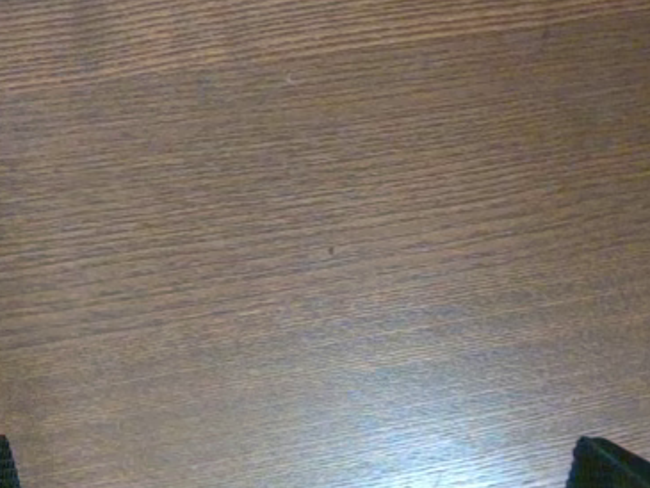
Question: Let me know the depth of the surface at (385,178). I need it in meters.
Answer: 0.258 metres

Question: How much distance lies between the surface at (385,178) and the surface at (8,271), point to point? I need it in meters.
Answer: 0.164 metres

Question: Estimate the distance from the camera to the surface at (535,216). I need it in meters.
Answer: 0.273 metres

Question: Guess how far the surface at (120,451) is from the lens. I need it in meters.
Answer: 0.237 metres

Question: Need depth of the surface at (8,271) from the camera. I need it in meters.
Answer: 0.226 metres

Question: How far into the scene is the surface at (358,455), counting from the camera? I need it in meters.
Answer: 0.258 metres

